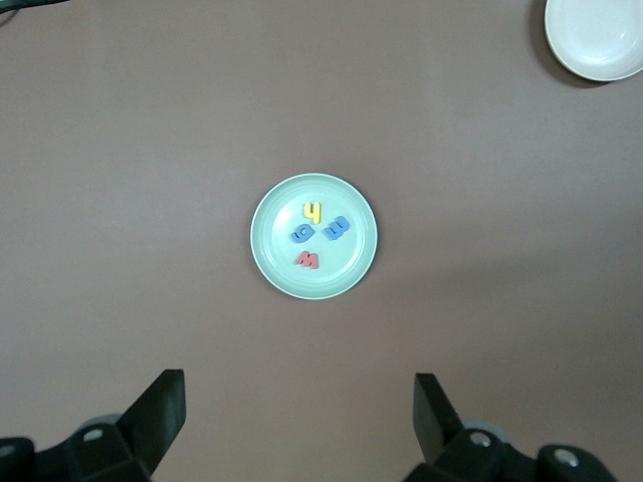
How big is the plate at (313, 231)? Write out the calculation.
Physical size ≈ 20.0 cm
Edge pixels: (250, 235), (377, 235)
Apparent size = 377 - 250 = 127 px
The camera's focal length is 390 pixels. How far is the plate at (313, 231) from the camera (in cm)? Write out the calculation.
Depth = focal length × physical size / apparent size = 390 × 20.0 / 127 = 61.4 cm
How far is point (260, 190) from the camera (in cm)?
63.3
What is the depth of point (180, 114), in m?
0.620
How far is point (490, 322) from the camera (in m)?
0.659
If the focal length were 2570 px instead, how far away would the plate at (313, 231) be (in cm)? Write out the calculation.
Depth = focal length × physical size / apparent size = 2570 × 20.0 / 127 = 404.7 cm
